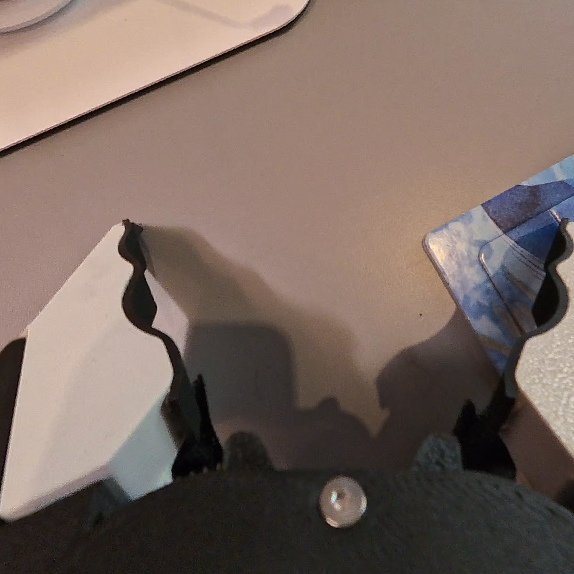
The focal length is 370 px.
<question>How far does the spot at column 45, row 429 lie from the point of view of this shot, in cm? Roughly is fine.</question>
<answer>7 cm</answer>
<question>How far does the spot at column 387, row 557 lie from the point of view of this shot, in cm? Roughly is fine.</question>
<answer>5 cm</answer>
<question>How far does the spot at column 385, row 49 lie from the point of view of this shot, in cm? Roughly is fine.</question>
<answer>14 cm</answer>
